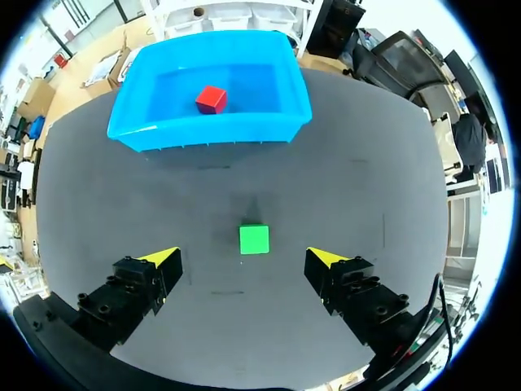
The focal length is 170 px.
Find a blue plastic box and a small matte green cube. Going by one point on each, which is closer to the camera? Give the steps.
Blue plastic box: at (250, 63), depth ≈ 23.1 cm
Small matte green cube: at (254, 236), depth ≈ 17.2 cm
Depths: 17.2 < 23.1
Closer: small matte green cube
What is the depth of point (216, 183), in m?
0.206
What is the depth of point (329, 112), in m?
0.230
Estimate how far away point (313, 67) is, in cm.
110.2
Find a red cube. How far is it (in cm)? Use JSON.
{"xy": [210, 101], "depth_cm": 18.7}
